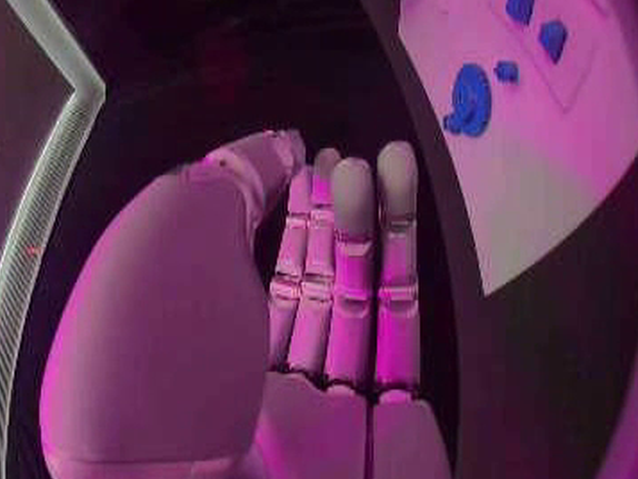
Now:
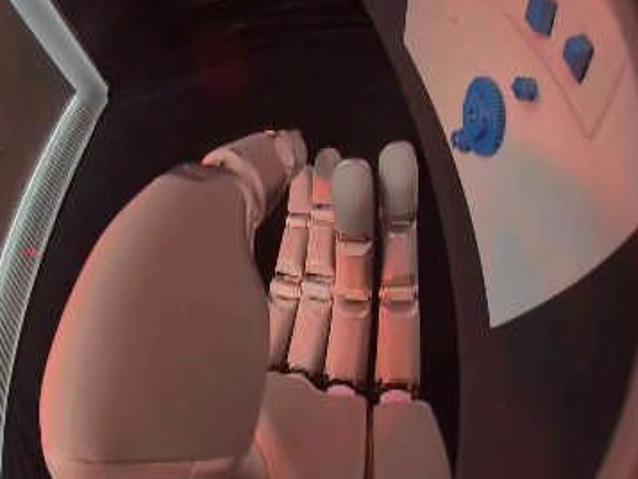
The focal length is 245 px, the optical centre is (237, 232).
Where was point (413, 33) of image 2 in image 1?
[406, 26]
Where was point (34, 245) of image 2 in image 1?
[34, 245]
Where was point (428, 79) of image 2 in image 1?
[421, 70]
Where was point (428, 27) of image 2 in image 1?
[420, 20]
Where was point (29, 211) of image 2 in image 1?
[28, 211]
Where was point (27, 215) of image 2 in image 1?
[27, 215]
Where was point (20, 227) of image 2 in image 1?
[20, 228]
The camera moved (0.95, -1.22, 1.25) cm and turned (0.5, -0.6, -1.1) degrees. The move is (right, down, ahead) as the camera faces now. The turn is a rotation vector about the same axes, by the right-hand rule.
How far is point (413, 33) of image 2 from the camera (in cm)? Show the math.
In image 1: (406, 26)
Lens distortion: too large to triangulate
Estimated depth ~ 25.1 cm
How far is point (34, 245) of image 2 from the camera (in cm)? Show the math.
In image 1: (34, 245)
Lens distortion: too large to triangulate
Estimated depth ~ 112.2 cm
